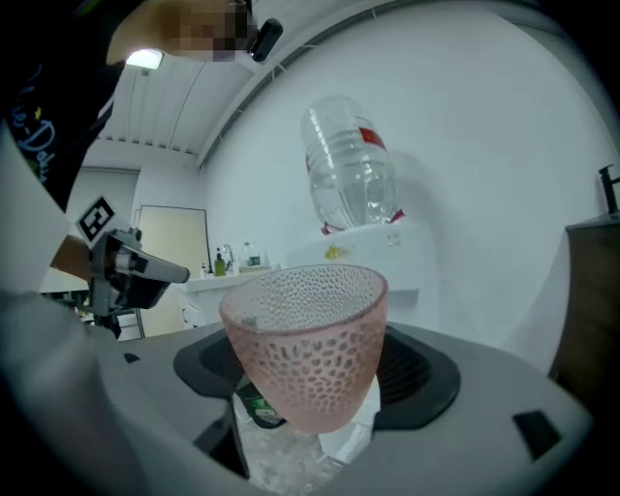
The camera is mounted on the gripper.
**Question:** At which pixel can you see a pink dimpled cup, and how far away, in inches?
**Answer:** (305,349), 1.8 in

